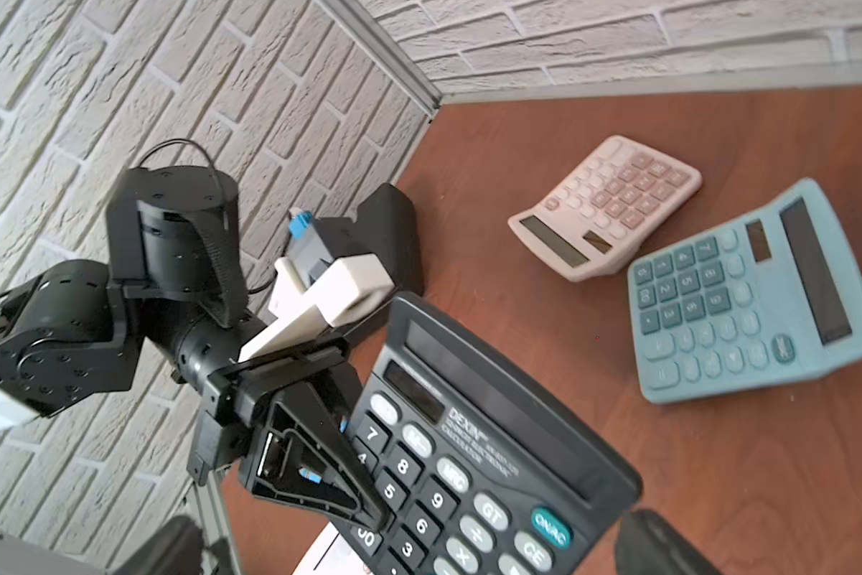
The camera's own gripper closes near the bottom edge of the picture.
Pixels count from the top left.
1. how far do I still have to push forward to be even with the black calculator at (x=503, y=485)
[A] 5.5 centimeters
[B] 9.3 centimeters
B
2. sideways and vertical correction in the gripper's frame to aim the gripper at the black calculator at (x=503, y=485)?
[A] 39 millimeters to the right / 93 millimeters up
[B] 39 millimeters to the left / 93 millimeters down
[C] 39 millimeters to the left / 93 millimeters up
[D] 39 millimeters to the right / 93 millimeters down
D
